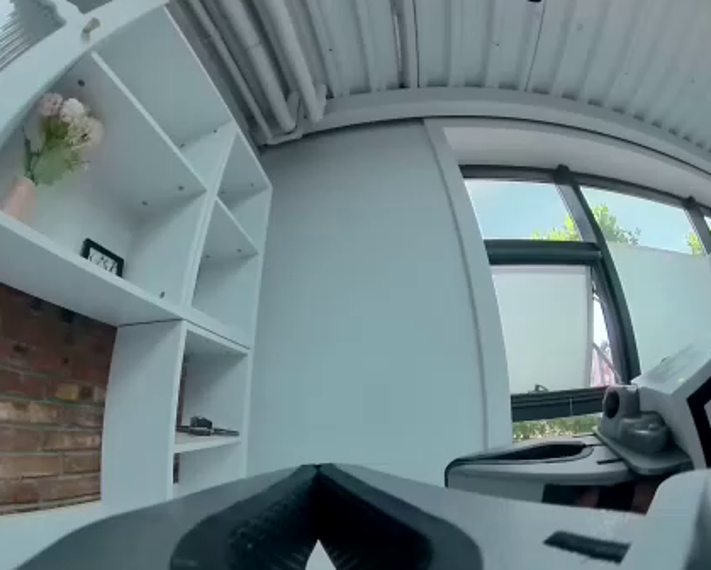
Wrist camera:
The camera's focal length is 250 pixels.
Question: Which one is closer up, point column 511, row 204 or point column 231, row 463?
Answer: Point column 231, row 463.

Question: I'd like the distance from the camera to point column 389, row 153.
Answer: Roughly 1.46 meters.

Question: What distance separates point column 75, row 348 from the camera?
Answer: Roughly 0.37 meters.

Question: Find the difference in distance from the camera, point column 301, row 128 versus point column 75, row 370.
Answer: Roughly 1.07 meters.

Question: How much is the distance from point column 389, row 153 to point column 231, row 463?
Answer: Roughly 1.63 meters.

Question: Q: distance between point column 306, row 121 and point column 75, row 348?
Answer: Roughly 1.57 meters.

